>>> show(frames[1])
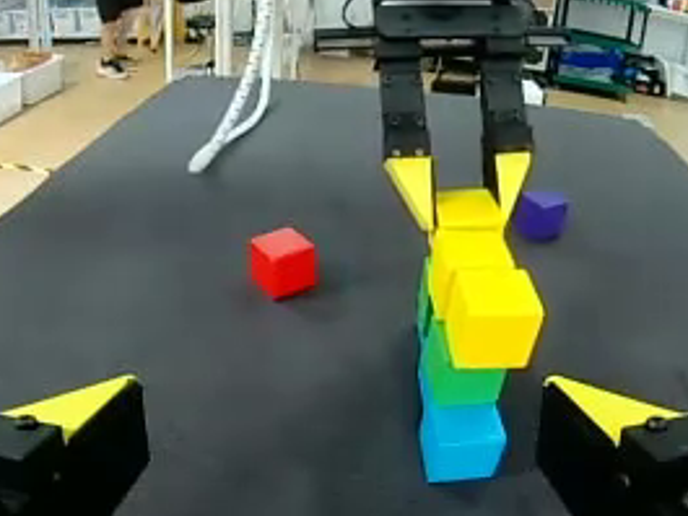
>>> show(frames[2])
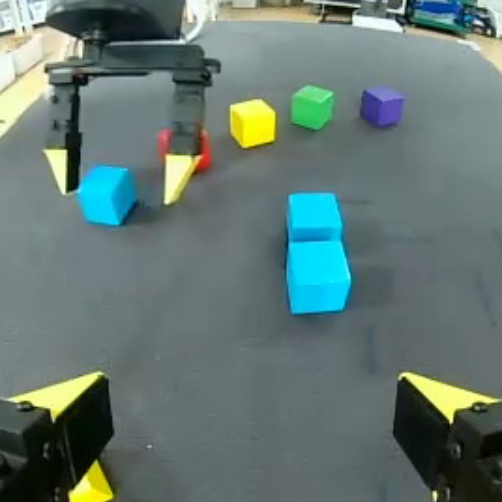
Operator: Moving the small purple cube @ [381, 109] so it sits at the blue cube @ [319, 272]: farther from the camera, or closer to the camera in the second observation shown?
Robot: Closer.
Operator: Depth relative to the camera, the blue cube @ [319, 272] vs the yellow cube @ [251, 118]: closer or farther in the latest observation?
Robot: Closer.
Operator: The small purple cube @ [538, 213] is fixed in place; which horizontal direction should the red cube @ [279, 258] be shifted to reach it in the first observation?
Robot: Right.
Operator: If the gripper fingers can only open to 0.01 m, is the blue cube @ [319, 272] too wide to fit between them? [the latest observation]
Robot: Yes.
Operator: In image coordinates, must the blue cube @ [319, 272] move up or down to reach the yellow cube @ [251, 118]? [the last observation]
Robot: Up.
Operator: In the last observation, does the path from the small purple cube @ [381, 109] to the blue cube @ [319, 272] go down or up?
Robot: Down.
